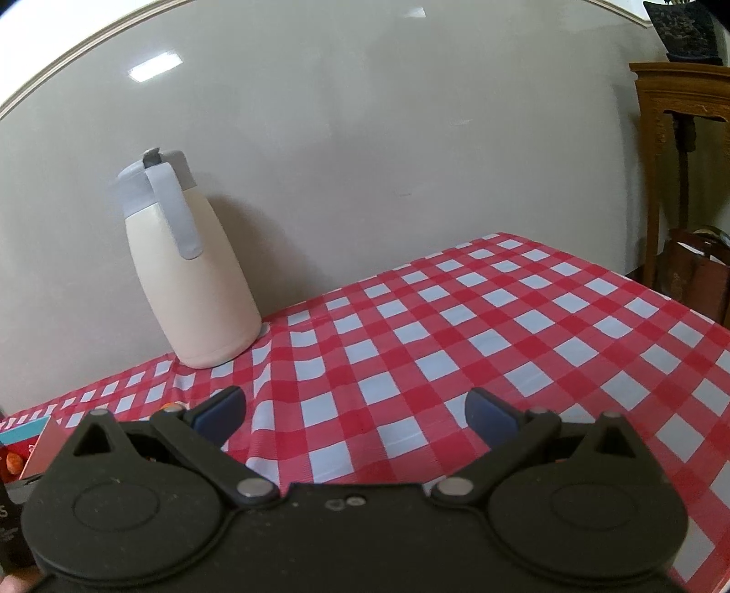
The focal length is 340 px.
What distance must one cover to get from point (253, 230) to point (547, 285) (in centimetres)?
39.9

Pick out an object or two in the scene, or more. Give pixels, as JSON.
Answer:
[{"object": "brown wooden stand", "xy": [679, 136]}]

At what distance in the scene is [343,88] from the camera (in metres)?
0.424

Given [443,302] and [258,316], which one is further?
[258,316]

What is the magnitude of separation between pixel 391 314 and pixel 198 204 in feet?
0.843

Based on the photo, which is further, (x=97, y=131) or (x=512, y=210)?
(x=512, y=210)

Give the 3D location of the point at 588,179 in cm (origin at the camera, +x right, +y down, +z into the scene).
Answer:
(51.8, -28.9, 58.3)

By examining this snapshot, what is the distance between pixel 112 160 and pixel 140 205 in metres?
0.182

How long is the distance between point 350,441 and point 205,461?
192 millimetres

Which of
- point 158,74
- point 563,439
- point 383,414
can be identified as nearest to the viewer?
point 563,439

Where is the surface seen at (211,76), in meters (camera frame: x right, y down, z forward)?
(-0.206, -0.335, 0.370)

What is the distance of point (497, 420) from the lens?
0.102 metres

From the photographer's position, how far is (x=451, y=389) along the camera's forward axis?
26.0 cm

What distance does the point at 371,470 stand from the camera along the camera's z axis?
0.697 ft

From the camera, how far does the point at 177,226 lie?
28.6cm

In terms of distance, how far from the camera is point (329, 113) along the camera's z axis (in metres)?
0.435

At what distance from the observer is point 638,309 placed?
0.830 ft

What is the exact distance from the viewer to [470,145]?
499 millimetres
